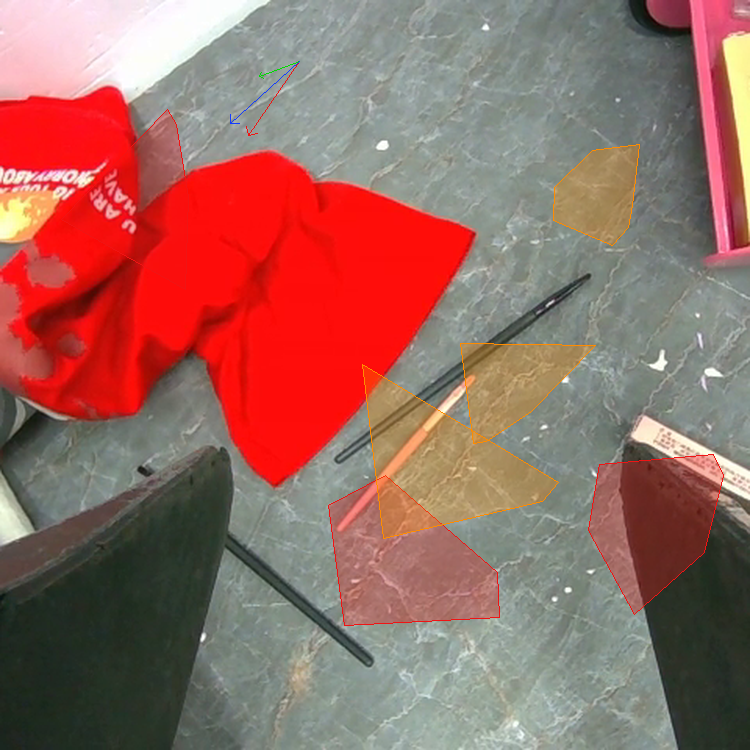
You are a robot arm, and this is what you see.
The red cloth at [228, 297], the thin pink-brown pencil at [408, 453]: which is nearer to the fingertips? thin pink-brown pencil
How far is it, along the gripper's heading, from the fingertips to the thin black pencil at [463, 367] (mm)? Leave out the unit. 145
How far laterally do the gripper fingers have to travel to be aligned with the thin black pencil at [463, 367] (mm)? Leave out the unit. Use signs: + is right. 19
